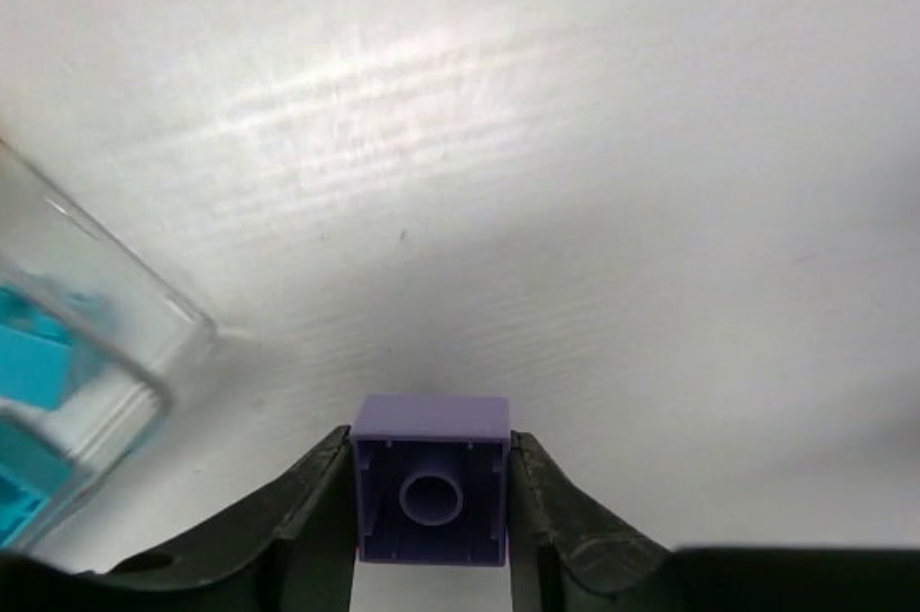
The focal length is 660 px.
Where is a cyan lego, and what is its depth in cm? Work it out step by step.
Position in the image: (2, 348)
Endpoints: (4, 396), (31, 303)
Size in the image = sqrt((31 - 4)^2 + (396 - 303)^2) = 97 px
Real size ≈ 2.5 cm
Depth = focal length * real size / size in the image = 660 * 2.5 / 97 = 17.0 cm
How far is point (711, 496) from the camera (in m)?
0.23
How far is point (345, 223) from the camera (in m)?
0.20
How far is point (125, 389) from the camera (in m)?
0.20
